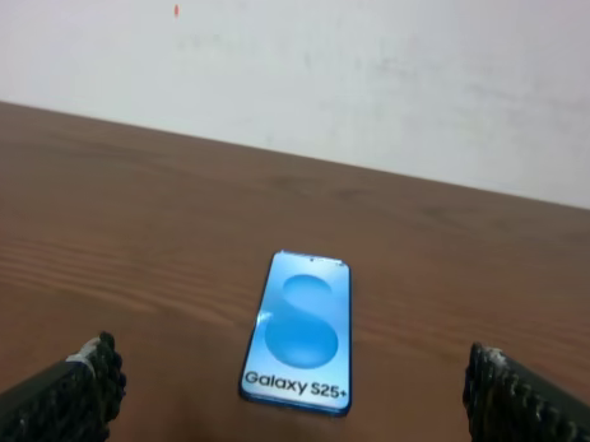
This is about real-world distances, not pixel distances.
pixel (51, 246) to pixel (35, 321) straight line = 9.1cm
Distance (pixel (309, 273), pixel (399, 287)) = 9.0cm
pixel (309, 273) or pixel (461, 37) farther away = Pixel (461, 37)
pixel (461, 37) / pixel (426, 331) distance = 38.3cm
